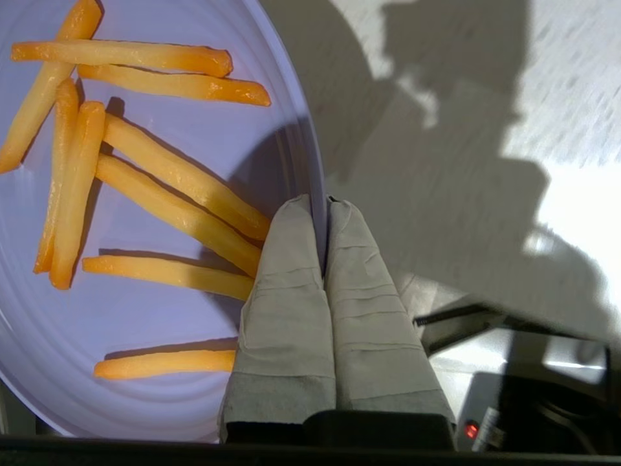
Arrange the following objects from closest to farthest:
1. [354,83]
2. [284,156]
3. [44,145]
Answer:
[284,156] < [44,145] < [354,83]

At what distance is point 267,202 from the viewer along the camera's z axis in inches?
5.52

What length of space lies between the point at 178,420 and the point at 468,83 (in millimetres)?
200

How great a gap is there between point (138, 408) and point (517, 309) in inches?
7.24

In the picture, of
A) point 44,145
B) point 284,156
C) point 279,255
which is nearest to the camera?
point 279,255

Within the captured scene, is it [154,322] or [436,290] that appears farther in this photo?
[436,290]

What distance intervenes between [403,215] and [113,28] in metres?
0.161

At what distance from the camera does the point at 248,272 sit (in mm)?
141

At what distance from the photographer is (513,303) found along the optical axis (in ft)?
0.708

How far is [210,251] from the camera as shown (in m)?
0.146

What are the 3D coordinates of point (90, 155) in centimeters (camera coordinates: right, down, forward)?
(-8.2, -2.9, 14.9)

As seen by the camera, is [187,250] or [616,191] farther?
[616,191]

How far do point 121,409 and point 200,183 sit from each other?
102 mm

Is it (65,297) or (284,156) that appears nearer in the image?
(284,156)

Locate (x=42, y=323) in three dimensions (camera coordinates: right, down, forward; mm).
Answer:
(-122, 42, 180)

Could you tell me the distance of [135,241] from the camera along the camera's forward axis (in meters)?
0.159

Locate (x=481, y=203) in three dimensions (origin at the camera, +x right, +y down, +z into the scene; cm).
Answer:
(8.4, -1.5, 21.4)

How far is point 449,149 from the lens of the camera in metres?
0.216

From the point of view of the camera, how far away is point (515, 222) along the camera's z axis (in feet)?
0.688

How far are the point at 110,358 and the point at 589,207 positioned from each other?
0.223 m

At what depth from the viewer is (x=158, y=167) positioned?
0.470 ft

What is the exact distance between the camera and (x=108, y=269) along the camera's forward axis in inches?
6.22

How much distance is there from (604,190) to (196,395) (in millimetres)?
196
